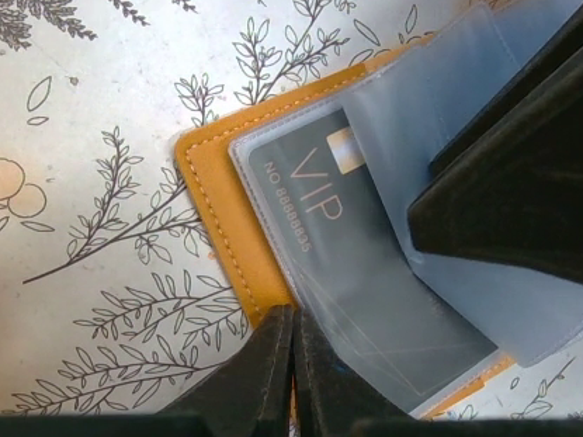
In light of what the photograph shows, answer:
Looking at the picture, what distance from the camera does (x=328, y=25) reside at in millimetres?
153

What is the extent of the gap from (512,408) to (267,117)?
12.4 cm

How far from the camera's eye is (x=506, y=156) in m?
0.11

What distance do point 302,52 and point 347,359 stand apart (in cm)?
8.4

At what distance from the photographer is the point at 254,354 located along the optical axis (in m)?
0.10

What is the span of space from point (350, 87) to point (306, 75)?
13mm

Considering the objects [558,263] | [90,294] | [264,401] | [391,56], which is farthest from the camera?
[391,56]

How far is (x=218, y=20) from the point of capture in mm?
144

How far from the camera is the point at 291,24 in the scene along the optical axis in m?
0.15

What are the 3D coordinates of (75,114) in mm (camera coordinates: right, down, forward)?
(-52, -25, 135)

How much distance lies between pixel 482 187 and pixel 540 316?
0.07 meters

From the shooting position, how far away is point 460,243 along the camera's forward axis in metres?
0.13

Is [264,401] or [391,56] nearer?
[264,401]

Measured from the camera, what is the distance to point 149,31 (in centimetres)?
14.0

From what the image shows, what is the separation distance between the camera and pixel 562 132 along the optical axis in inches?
3.94

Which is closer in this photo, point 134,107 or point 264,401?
point 264,401

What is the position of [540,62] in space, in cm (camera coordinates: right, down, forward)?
(5.5, -3.4, 12.2)

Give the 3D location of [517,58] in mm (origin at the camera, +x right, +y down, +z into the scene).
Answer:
(63, -45, 155)

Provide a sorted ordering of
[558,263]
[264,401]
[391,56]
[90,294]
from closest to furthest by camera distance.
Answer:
[264,401] → [558,263] → [90,294] → [391,56]

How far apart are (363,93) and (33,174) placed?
8.5cm

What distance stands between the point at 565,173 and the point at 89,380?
0.394 ft

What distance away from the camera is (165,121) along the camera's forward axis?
0.464ft

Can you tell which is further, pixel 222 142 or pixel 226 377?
pixel 222 142
